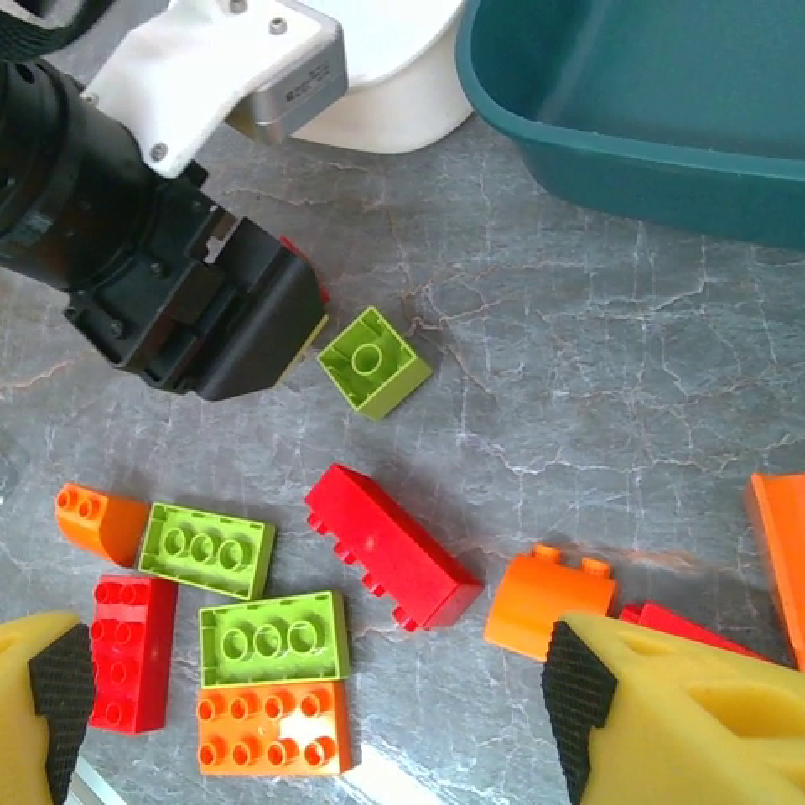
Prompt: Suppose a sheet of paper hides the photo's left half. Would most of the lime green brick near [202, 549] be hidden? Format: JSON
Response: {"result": "yes"}

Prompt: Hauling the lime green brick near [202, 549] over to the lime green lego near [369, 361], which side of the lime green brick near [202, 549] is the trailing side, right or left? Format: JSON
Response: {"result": "left"}

